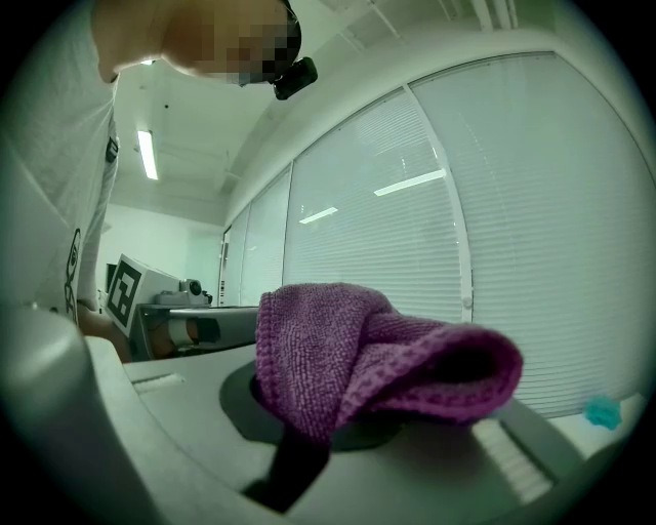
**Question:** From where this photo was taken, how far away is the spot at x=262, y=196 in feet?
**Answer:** 6.0 feet

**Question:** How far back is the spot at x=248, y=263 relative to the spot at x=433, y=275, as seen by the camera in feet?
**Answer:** 4.3 feet

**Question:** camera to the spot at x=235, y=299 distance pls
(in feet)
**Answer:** 6.9 feet

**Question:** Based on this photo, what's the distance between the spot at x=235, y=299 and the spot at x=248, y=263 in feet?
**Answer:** 2.5 feet

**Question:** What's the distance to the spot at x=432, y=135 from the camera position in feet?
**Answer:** 1.7 feet

